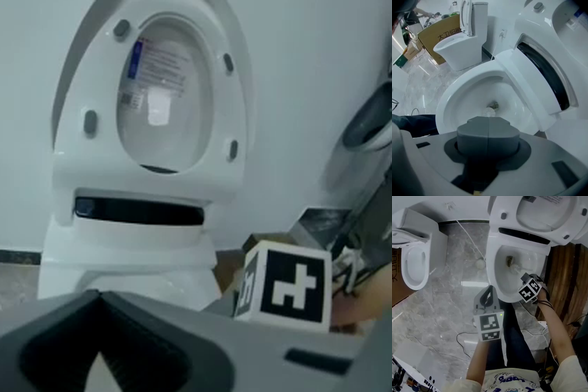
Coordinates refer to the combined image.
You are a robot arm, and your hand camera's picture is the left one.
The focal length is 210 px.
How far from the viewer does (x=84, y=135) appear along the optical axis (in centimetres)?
29.4

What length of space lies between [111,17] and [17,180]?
0.490m

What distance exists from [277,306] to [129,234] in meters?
0.321

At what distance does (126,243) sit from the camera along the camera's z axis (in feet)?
1.361

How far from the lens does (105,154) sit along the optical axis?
321 mm

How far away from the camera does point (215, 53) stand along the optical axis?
1.326ft

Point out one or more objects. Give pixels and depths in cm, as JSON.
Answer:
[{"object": "raised lid", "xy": [155, 88], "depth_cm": 41.2}]

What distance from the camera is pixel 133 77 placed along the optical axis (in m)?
0.379

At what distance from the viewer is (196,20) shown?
1.203 feet

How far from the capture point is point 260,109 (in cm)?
71.5

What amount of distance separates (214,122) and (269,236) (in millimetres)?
981

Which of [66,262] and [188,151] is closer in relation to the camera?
[66,262]

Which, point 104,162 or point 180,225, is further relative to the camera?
point 180,225

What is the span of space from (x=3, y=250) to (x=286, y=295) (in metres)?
0.844

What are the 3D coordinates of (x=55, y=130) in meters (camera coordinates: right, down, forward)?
(-0.217, -0.109, 0.274)

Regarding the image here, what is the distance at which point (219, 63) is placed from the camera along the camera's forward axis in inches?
16.28

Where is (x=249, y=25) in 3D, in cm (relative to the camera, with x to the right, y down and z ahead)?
(18.8, -45.9, 53.0)

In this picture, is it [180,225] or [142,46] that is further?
[180,225]
